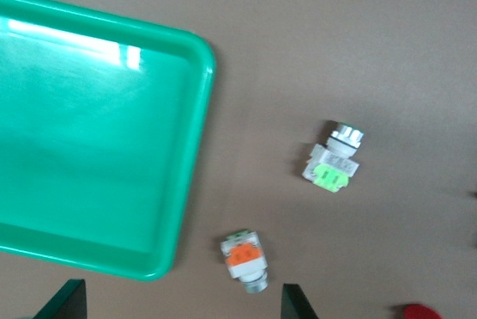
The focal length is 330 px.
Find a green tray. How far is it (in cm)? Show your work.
Pixel: (57, 138)
Opposite edges: (20, 254), (75, 6)
Apparent size = √((75 - 20)² + (254 - 6)²) = 254 px
True size ≈ 25.1 cm
Depth = focal length × true size / apparent size = 330 × 25.1 / 254 = 32.6 cm
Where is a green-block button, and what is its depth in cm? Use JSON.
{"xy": [334, 166], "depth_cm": 31.2}
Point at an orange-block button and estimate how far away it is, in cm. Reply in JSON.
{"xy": [244, 259], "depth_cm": 34.3}
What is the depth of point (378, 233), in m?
0.363
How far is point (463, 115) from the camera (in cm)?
32.4
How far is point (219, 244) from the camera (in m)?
0.371
